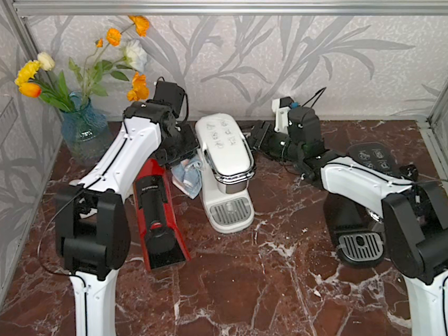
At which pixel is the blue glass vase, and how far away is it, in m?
(79, 126), 1.051 m
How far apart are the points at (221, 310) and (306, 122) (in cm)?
45.4
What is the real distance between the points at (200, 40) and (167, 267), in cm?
60.1
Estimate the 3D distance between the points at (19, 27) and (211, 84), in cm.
52.7
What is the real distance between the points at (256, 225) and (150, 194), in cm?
30.8
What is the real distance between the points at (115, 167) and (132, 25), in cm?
54.8
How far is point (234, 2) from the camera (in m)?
0.970
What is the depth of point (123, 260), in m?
0.593
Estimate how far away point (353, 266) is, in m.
0.924
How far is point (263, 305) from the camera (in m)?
0.868
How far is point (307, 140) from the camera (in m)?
0.781
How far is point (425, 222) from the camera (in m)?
0.617
